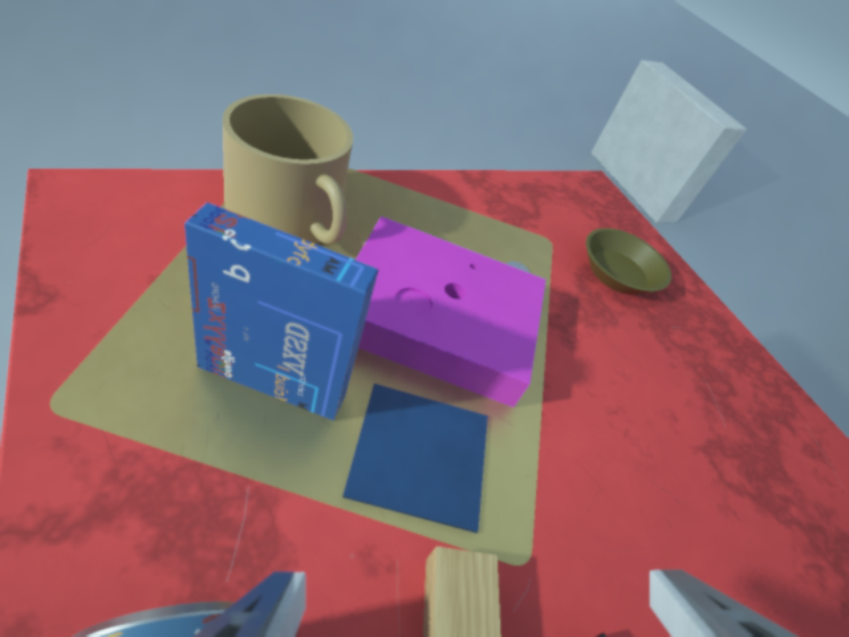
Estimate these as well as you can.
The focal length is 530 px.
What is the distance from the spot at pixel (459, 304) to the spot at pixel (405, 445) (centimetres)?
10.7 centimeters.
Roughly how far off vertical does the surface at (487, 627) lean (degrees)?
90°.
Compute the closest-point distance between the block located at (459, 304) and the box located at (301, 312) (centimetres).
4.0 centimeters.
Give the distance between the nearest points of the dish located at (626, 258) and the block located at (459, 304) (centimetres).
7.4 centimeters.
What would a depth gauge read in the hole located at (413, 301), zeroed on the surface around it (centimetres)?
0.3 centimeters.
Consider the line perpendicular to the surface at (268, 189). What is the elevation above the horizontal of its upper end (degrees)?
0°.
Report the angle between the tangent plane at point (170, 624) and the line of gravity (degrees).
84°.
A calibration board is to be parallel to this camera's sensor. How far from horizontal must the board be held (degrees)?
44°.
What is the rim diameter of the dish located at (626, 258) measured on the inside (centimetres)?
7.6 centimeters.
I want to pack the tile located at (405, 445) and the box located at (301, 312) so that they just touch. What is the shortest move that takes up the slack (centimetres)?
1.5 centimeters.
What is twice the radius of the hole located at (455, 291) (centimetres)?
1.6 centimeters.
